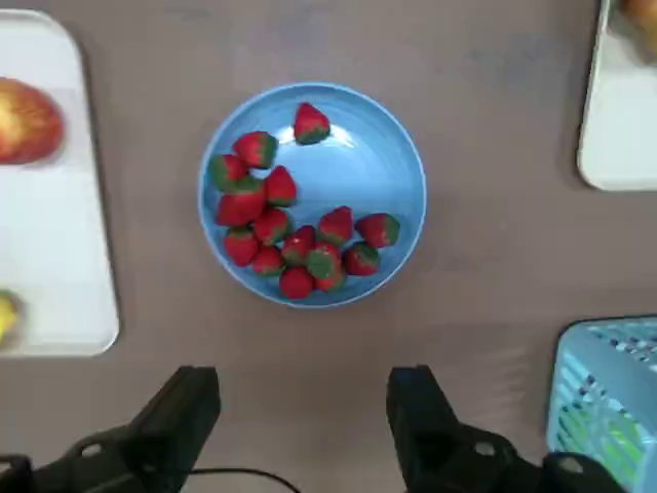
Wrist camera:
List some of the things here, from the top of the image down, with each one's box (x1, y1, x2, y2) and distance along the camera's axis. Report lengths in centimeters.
- white tray: [578, 0, 657, 191], 36.6 cm
- white tray: [0, 9, 119, 356], 37.5 cm
- red apple: [0, 77, 64, 165], 30.6 cm
- blue bowl: [198, 82, 427, 308], 36.0 cm
- red strawberry: [294, 103, 331, 145], 32.1 cm
- red strawberry: [233, 131, 278, 168], 32.7 cm
- red strawberry: [210, 155, 248, 192], 32.6 cm
- red strawberry: [265, 166, 297, 206], 33.7 cm
- red strawberry: [216, 177, 266, 226], 31.9 cm
- red strawberry: [318, 206, 353, 246], 35.1 cm
- red strawberry: [254, 208, 292, 245], 34.5 cm
- red strawberry: [355, 213, 399, 248], 34.8 cm
- red strawberry: [282, 226, 315, 265], 35.0 cm
- red strawberry: [224, 228, 259, 267], 35.0 cm
- red strawberry: [343, 241, 380, 276], 35.7 cm
- red strawberry: [306, 242, 342, 279], 33.4 cm
- red strawberry: [253, 245, 284, 276], 35.6 cm
- red strawberry: [279, 266, 314, 300], 36.0 cm
- red strawberry: [315, 269, 346, 293], 36.2 cm
- light blue plastic basket: [547, 317, 657, 493], 34.0 cm

